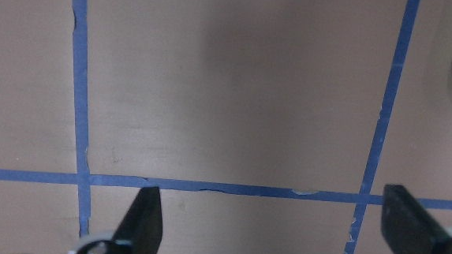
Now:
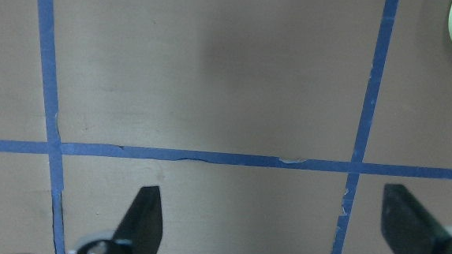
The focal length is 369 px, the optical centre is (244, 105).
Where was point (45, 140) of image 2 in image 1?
[75, 171]
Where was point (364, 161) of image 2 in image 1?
[371, 193]
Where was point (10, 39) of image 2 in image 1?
[46, 80]
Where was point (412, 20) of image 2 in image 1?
[419, 67]
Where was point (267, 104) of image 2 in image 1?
[282, 141]
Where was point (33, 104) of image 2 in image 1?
[65, 139]
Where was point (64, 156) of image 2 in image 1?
[92, 186]
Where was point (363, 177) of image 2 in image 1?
[370, 207]
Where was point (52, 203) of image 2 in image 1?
[79, 228]
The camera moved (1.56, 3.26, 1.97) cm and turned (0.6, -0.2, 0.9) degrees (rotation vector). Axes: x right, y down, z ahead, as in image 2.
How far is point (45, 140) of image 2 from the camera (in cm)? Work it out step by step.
Match in image 1: (75, 171)
Lens distortion: small
Without the rotation = (75, 171) rotated by (-0.6, 0.2, -0.9) degrees = (77, 178)
Disparity in y = 178 - 140 = 38 px
Pixels from centre = 178 - 105 = 73 px
Depth = (focal length · move down - pixels from centre · move ahead) / disparity = (369 · 3.26 - 73 · 1.97) / 38 = (1202.94 - 143.81) / 38 = 1059.13 / 38 = 27.9 cm
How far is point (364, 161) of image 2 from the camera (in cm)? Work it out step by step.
Match in image 1: (371, 193)
Lens distortion: small
Without the rotation = (371, 193) rotated by (-0.6, 0.2, -0.9) degrees = (374, 195)
Disparity in y = 195 - 161 = 34 px
Pixels from centre = 195 - 105 = 90 px
Depth = (focal length · move down - pixels from centre · move ahead) / disparity = (369 · 3.26 - 90 · 1.97) / 34 = (1202.94 - 177.3) / 34 = 1025.64 / 34 = 30.2 cm
